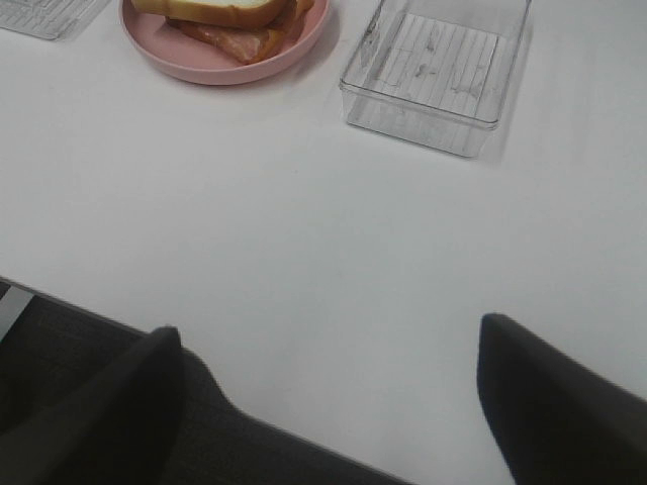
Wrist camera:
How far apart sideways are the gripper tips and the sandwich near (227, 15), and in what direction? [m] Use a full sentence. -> The lateral offset of the sandwich near (227, 15) from the gripper fingertips is 0.079 m left.
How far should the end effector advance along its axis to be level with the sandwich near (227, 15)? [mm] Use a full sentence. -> Projected onto the approach axis, the distance from the fingertips to the sandwich near (227, 15) comes to 400 mm.
